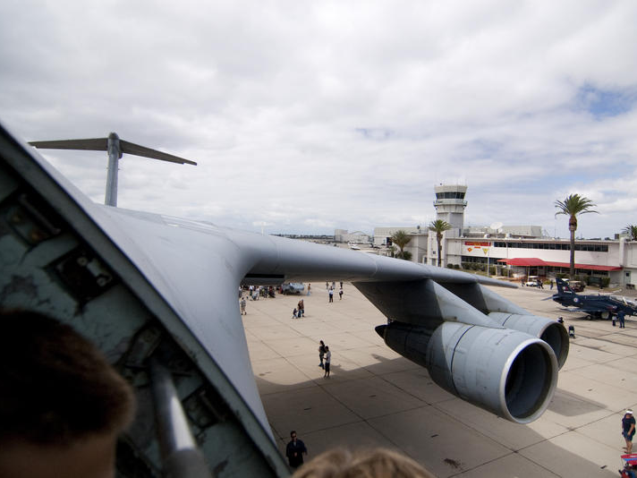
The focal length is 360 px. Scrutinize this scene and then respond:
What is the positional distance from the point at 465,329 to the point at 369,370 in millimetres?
6681

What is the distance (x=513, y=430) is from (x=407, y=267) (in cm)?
500

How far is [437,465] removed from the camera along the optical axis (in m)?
6.96

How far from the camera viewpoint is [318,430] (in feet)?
26.9

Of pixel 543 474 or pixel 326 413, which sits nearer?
pixel 543 474

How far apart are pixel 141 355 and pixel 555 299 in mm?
28663

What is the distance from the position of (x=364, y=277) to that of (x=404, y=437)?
3.97 metres

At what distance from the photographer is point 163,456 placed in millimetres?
1276

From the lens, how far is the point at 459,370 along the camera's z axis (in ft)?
19.4

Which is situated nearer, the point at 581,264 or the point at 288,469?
the point at 288,469

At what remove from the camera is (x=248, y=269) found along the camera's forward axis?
4.88 m

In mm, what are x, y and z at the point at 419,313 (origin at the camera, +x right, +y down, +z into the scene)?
(2128, 1579, 7581)

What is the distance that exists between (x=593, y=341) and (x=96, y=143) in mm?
22463

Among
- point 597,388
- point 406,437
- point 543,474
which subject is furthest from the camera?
point 597,388

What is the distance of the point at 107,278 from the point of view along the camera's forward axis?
184 cm

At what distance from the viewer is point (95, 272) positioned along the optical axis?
1.80 metres

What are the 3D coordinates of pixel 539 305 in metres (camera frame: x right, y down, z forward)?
(17.09, 5.16, 27.55)

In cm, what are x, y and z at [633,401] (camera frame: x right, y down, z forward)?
(932, 480, 1049)

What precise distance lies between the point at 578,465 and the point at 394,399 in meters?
4.19

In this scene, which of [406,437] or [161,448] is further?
[406,437]

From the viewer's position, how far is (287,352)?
14235 mm

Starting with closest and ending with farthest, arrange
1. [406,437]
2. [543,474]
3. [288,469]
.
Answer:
[288,469]
[543,474]
[406,437]

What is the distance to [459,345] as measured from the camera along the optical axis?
6.16 metres
